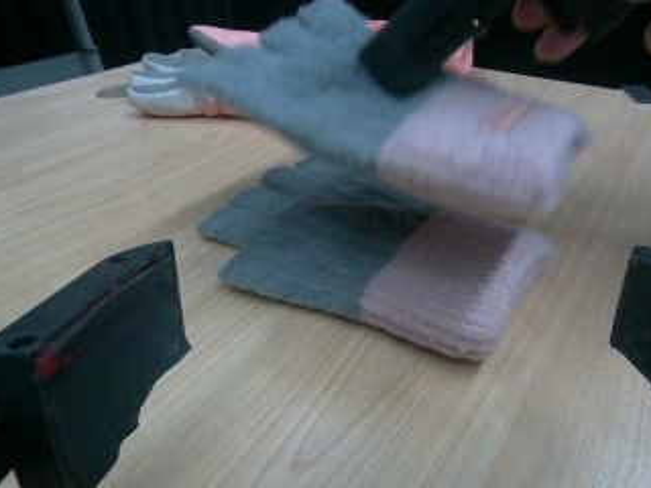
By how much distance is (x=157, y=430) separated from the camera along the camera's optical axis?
145 mm

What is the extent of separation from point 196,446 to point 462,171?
0.12 metres

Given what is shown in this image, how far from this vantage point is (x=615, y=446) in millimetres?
127

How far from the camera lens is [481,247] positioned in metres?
0.18

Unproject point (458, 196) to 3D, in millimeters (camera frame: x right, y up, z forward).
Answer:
(45, 16, 145)

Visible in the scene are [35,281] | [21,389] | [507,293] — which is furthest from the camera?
[35,281]

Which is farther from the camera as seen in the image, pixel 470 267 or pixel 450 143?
pixel 470 267

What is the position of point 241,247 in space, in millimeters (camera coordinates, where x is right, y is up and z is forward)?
(-40, -2, 216)

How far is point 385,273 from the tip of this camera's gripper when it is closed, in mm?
66

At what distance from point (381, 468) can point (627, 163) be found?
0.26 metres

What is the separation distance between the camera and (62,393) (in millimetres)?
64

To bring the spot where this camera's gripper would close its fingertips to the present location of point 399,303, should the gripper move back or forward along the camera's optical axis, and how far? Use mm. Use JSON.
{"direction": "forward", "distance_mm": 51}

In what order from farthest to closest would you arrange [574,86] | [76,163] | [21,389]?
[574,86]
[76,163]
[21,389]

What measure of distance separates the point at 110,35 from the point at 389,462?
1.71 m

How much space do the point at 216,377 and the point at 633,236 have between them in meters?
0.20

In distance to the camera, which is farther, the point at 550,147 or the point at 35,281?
the point at 35,281

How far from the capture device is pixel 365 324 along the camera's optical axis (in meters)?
0.17

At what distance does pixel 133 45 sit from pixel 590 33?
5.440 feet

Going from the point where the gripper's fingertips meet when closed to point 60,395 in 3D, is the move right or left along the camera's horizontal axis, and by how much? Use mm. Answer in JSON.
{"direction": "left", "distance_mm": 54}

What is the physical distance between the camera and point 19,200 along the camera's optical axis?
0.28 metres

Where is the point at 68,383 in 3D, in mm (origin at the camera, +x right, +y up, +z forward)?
(-36, -20, 65)

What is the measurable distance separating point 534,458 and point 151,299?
0.12m

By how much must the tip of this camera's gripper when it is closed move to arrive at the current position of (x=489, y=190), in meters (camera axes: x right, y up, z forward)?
(0.035, 0.025, 0.026)

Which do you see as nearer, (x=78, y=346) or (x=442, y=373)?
(x=78, y=346)

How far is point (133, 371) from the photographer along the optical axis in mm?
80

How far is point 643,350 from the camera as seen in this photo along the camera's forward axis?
77 millimetres

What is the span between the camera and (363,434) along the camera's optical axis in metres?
0.14
